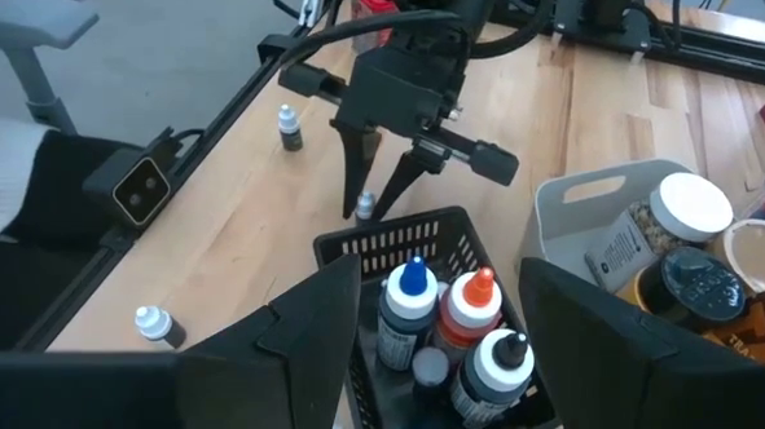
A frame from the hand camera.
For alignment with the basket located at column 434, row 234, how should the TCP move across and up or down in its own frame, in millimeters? To center the basket located at column 434, row 234 on the tool axis, the gripper moves 8 mm right and 81 mm down.
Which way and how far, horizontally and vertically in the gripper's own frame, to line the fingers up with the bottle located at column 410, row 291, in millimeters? The in-plane displacement from the gripper axis to the bottle located at column 410, row 291 amounts to 10 mm left and 68 mm down.
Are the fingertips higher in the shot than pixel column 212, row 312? Yes.
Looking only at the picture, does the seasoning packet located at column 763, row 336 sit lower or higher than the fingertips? The seasoning packet located at column 763, row 336 is lower in the picture.
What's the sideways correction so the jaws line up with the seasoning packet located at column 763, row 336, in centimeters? Roughly 16.6 cm right for the seasoning packet located at column 763, row 336.
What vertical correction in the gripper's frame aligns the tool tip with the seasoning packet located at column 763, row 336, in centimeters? For the arm to point straight at the seasoning packet located at column 763, row 336, its up/down shift in the gripper's own frame is 8.1 cm down.
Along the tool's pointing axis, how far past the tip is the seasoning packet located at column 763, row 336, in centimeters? 7.5 cm more.
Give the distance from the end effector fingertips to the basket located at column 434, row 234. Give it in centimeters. Around 21.0 cm to the basket located at column 434, row 234.
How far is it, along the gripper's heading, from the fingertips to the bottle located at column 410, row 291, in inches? Roughly 3.8 in ahead of the tips.
